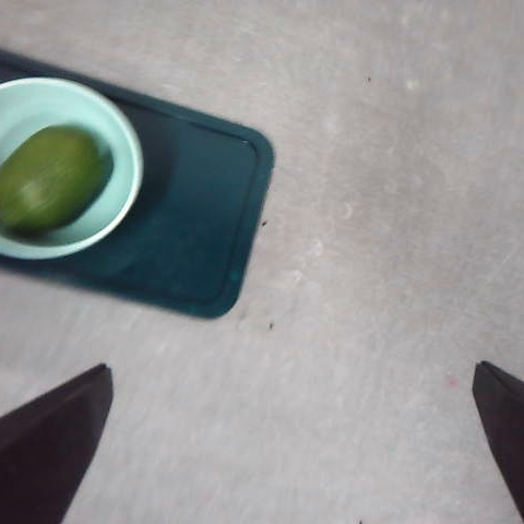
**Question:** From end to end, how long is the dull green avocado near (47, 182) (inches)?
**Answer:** 3.2 in

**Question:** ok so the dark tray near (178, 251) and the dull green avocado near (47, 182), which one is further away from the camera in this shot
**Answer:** the dark tray

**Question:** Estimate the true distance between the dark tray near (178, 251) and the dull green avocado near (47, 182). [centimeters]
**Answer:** 10.3 cm

